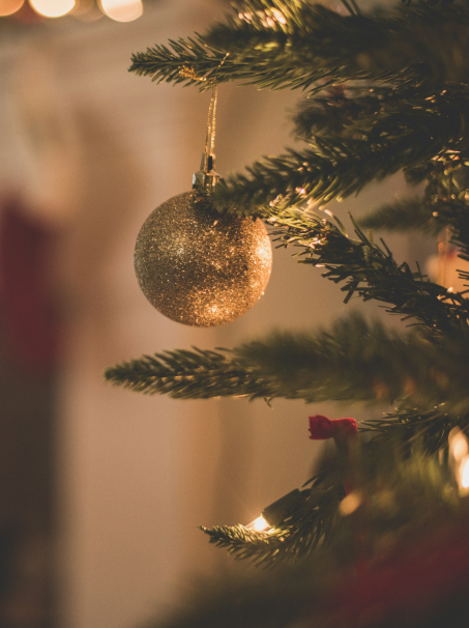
(1) How much is the width of the ornament cap at (206, 173) in millimetres? Just the number.
Solution: 12
(2) How long would the hanging ornament on branch at (201, 253) be if I held it up to a ruler in millimetres? Just the number.
Solution: 102
(3) Looking at the hanging ornament on branch at (201, 253), how wide is it in millimetres? Just the number.
Solution: 58
(4) Not the pixel distance, the real one: how far is the ornament cap at (206, 173) from the hanging ornament on branch at (201, 253) in millimetres? Just the number.
Solution: 43
(5) what depth is the ornament cap at (206, 173) at
In millimetres, please. Just the number.
Solution: 293
